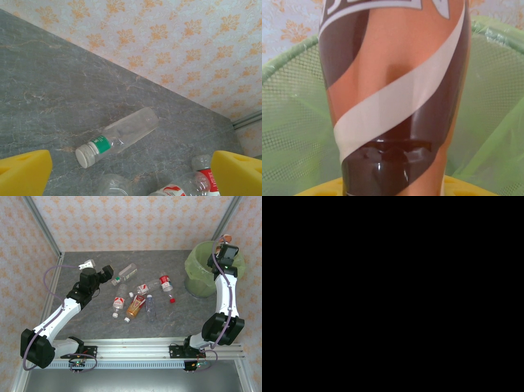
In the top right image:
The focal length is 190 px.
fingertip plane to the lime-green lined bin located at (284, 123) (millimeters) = 75
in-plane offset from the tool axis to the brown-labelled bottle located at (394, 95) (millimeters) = left by 1 and up by 52
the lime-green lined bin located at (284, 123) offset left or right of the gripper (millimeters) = left by 100
